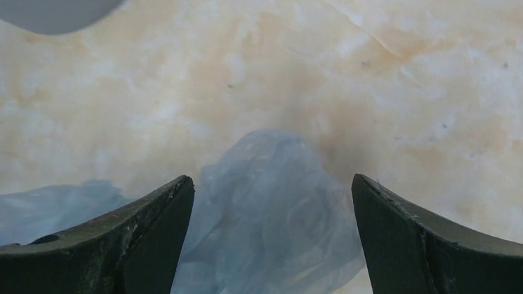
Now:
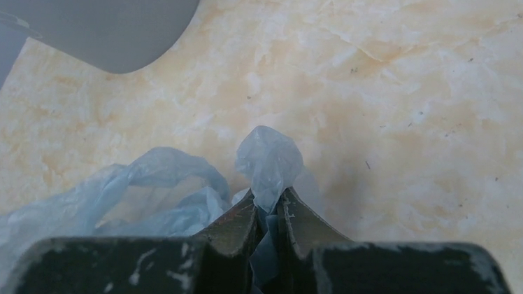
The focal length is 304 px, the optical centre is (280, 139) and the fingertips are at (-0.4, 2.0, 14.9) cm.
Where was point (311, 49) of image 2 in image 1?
[312, 30]
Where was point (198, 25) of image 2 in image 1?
out of view
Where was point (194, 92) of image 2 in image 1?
[155, 72]
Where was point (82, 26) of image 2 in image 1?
out of view
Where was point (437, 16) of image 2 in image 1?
[469, 5]
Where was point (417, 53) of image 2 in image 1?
[443, 50]
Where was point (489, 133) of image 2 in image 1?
[520, 156]
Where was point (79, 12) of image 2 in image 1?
out of view
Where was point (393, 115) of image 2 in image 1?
[412, 125]
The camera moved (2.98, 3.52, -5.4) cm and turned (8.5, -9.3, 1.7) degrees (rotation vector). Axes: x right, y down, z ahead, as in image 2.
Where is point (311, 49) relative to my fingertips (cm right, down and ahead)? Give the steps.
Same point in image 1: (312, 30)
Lens distortion: small
With the camera's turn undone = (312, 30) rotated by (-8.5, 9.3, -1.7) degrees = (358, 75)
Disparity in x = 358 - 311 = 47 px
Pixels from centre = 358 - 280 = 78 px
Depth = (focal length × move right - pixels from centre × move ahead) / disparity = (304 × 2.98 - 78 × (-5.4)) / 47 = (905.92 - (-421.2)) / 47 = 1327.12 / 47 = 28.2 cm
Right of the camera = (x - centre x) × depth / focal length = (311 - 280) × 28.2 / 304 = 2.9 cm
Down from the camera = (y - centre y) × depth / focal length = (49 - 139) × 28.2 / 304 = -8.3 cm
From the fingertips = (right, down, depth) - fingertips = (2.9, -8.3, 28.2) - (-0.4, 2.0, 14.9) = (3.3, -10.3, 13.3) cm
If I closed now, would that point be between the fingertips? no
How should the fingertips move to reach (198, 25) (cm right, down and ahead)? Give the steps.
Same point in image 1: out of view, so can't triangulate
Estimated depth ≈ 34.9 cm
Right of the camera = (x - centre x) × depth / focal length = (198 - 280) × 34.9 / 304 = -9.4 cm
Down from the camera = (y - centre y) × depth / focal length = (25 - 139) × 34.9 / 304 = -13.1 cm
From the fingertips = (right, down, depth) - fingertips = (-9.4, -13.1, 34.9) - (-0.4, 2.0, 14.9) = (-9.0, -15.1, 20.0) cm
If I closed now, would that point be between the fingertips? no
